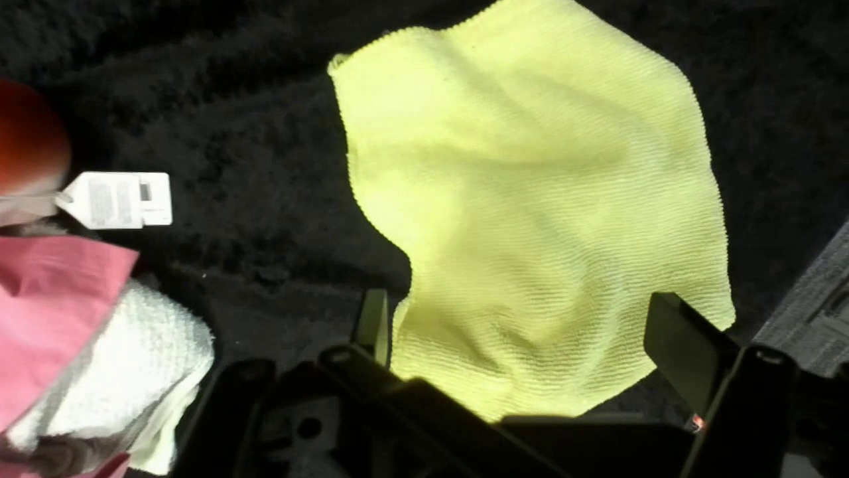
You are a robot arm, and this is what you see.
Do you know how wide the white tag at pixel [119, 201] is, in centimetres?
3.3 cm.
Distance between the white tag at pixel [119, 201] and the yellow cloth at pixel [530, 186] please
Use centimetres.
22.4 cm.
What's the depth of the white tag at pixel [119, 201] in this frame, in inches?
10.7 in.
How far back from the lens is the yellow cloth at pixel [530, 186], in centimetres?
21.1 cm.
